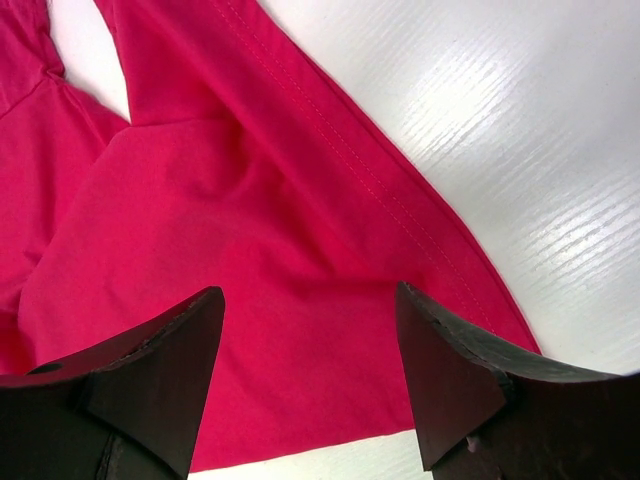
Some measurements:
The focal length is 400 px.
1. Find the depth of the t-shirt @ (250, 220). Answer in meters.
Around 0.237 meters
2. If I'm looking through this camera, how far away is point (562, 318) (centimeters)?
Around 19.8 centimeters
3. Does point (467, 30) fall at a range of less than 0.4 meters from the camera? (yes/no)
Yes
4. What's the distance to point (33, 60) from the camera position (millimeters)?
Around 270 millimeters
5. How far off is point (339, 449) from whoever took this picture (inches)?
Around 10.1 inches
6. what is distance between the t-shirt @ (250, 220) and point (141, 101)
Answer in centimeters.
Around 9.2 centimeters
